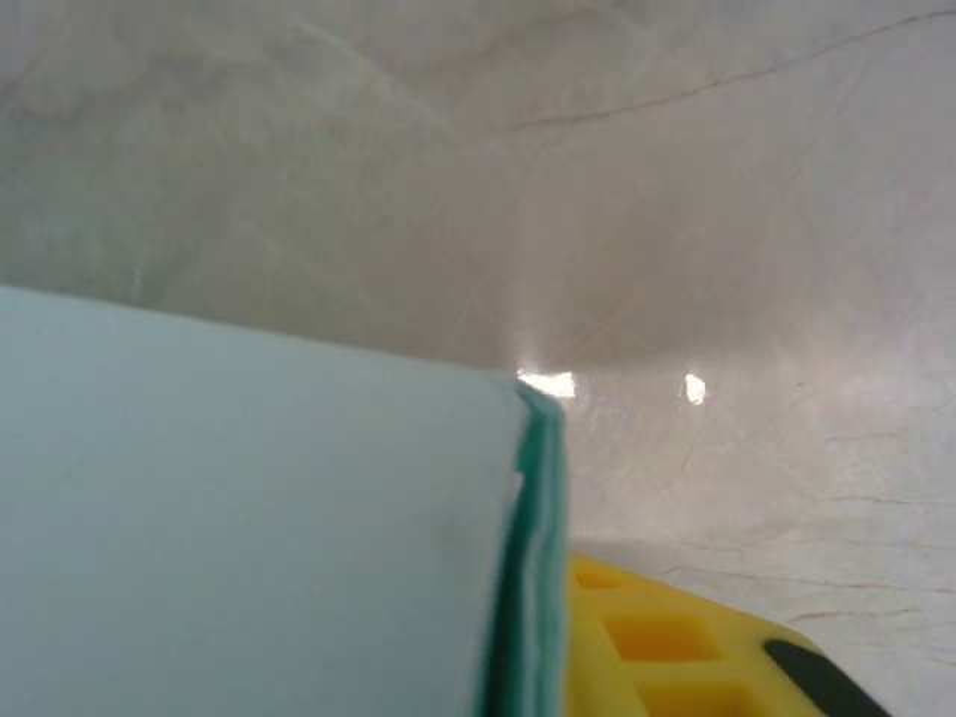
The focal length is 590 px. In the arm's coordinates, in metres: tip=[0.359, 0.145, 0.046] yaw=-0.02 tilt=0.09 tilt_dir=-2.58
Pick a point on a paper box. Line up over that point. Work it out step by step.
Paper box: pixel (269, 508)
Where the gripper would land: (481, 565)
Error right in the image ≈ -0.036 m
Error up in the image ≈ 0.007 m
Image right, in the arm's axes = (cos(yaw), sin(yaw)) = (cos(-0.02), sin(-0.02)) = (1.000, -0.020)
Image up, in the arm's axes = (-sin(yaw), cos(yaw)) = (0.020, 1.000)
Move = error right × image right + error up × image up = -0.036 × (1.000, -0.020) + 0.007 × (0.020, 1.000) = (-0.036, 0.008) m
Goal = tip + move = (0.359, 0.145) + (-0.036, 0.008) = (0.323, 0.153) m
Distance to move = √((-0.036)² + 0.008²) = 0.037 m
Already lined up (within 0.02 m)? 0.037 ≥ 0.02, so no
